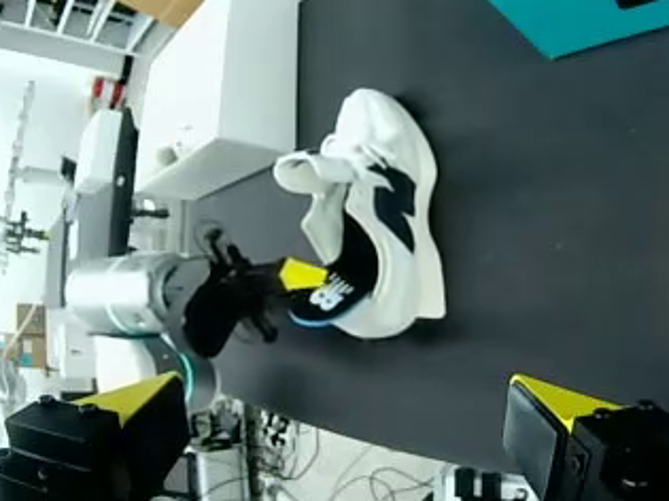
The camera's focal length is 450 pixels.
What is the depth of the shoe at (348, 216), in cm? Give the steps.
Physical size ~ 13.5 cm
Edges: (301, 222), (428, 206)
Apparent size = sqrt((428 - 301)**2 + (222 - 206)**2) = 128 px
Distance from the camera = focal length * physical size / apparent size = 450 * 13.5 / 128 = 47.5 cm
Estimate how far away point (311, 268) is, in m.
0.422
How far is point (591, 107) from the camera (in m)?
0.366
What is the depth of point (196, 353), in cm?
40.9
